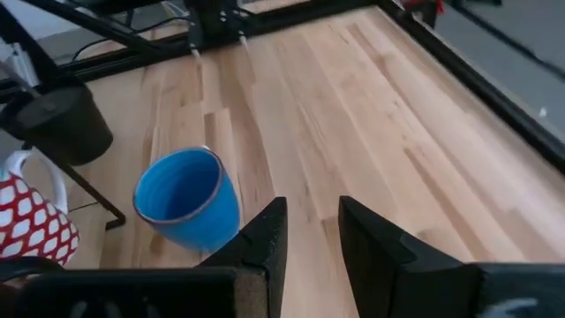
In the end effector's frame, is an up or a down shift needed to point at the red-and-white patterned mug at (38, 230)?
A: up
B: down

B: down

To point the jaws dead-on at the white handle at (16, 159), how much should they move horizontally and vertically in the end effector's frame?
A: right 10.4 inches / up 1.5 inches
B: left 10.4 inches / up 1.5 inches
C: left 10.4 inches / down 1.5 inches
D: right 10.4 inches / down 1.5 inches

C: left 10.4 inches / down 1.5 inches

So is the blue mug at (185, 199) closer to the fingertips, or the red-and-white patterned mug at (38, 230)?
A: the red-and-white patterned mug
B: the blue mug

B: the blue mug

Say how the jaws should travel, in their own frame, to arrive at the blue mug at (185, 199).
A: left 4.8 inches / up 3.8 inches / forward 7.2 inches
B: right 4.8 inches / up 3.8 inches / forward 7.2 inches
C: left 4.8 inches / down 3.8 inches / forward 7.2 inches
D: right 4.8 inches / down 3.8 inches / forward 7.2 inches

C: left 4.8 inches / down 3.8 inches / forward 7.2 inches

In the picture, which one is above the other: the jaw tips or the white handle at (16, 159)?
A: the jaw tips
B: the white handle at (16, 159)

B: the white handle at (16, 159)

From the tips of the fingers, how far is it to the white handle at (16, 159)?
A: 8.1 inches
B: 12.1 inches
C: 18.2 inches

B: 12.1 inches

